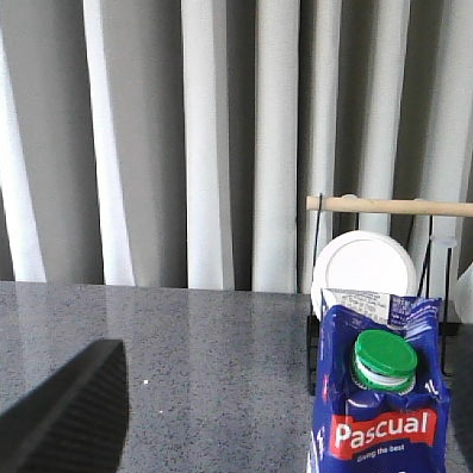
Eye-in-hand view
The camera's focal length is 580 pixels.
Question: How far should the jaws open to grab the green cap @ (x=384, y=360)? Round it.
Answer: approximately 1 inch

